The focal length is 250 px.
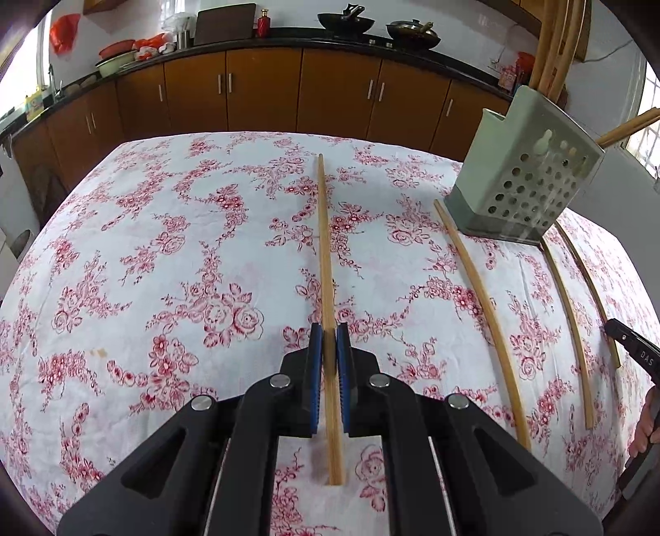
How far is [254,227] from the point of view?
0.170m

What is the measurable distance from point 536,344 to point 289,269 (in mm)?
185

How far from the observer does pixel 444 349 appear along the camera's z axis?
12.9cm

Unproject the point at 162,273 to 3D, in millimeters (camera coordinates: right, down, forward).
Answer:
(-105, 3, 136)

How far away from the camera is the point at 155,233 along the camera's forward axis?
0.155m

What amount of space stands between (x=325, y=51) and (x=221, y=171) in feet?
3.594

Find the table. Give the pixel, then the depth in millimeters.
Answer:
[164,268], 138 millimeters

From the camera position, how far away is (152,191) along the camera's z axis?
0.186 metres

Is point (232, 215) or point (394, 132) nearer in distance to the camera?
point (232, 215)

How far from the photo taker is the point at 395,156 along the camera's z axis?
0.267 meters

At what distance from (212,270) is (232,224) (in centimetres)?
4.3

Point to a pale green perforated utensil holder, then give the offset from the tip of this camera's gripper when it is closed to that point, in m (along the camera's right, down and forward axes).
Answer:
(524,177), offset (0.155, -0.107, 0.018)

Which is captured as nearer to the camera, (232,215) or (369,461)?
(369,461)

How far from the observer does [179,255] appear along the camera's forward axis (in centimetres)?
14.6

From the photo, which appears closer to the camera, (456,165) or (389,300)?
(389,300)

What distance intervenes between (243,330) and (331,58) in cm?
124.1

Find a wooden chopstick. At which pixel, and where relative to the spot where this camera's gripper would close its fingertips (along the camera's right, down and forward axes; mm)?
[325,247], offset (-2, -48, 31)

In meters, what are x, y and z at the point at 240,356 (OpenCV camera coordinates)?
(-0.043, 0.043, 0.114)

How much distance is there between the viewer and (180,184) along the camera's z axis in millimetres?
194

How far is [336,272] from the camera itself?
154mm
